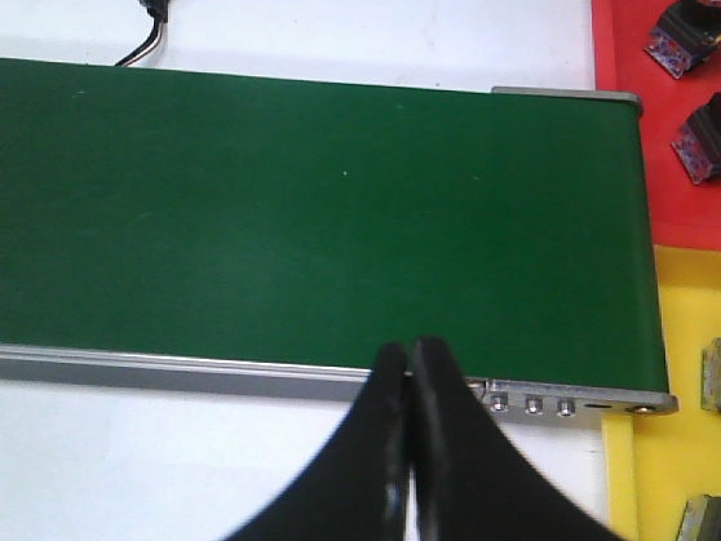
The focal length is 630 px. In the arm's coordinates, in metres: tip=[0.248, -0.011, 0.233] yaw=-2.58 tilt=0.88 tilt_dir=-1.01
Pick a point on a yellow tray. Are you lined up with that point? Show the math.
Yellow tray: at (690, 452)
Spot straight below the gripper: (425, 496)
Error right in the picture ≈ 0.132 m
Error up in the picture ≈ 0.027 m
Picture right, in the arm's axes = (cos(yaw), sin(yaw)) = (cos(-2.58), sin(-2.58)) = (-0.846, -0.533)
Picture up, in the arm's axes = (-sin(yaw), cos(yaw)) = (0.533, -0.846)
Move = error right × picture right + error up × picture up = 0.132 × (-0.846, -0.533) + 0.027 × (0.533, -0.846) = (-0.097, -0.093) m
Goal = tip + move = (0.248, -0.011) + (-0.097, -0.093) = (0.151, -0.104) m
Distance to move = √((-0.097)² + (-0.093)²) = 0.134 m
Lined up (within 0.02 m)? 0.134 ≥ 0.02, so no
